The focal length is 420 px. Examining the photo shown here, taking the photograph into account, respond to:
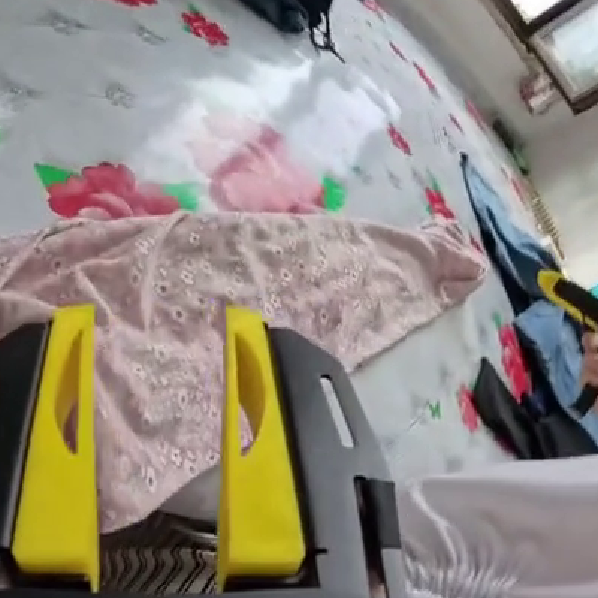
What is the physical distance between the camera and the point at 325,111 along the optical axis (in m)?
0.69

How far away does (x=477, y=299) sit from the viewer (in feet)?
2.89

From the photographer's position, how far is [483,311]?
88.2 cm

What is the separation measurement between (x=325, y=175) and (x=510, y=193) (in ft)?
4.56

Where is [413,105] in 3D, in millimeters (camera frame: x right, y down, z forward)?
(341, -524, 1113)

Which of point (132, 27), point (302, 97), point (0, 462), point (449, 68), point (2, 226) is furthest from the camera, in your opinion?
point (449, 68)

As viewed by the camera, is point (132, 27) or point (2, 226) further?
point (132, 27)

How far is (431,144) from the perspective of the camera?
1066mm

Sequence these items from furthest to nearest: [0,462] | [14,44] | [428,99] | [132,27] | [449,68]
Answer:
[449,68], [428,99], [132,27], [14,44], [0,462]

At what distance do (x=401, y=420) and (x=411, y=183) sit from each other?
505 millimetres

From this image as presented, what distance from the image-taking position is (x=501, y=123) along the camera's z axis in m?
2.20

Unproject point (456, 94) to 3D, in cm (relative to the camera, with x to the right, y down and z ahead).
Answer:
(74.0, -87.2, 173.0)

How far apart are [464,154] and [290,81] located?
2.539ft

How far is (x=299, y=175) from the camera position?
547mm

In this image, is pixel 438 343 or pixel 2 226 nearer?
pixel 2 226

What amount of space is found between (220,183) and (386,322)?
0.28m

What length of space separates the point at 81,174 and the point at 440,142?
1.06 m

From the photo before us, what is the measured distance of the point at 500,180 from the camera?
161.3 centimetres

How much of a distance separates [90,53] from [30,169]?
0.620 feet

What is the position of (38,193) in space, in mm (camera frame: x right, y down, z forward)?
(-202, -87, 283)

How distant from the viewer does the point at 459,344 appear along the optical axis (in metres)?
0.73

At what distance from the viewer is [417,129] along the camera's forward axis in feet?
3.40

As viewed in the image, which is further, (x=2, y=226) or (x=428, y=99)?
(x=428, y=99)
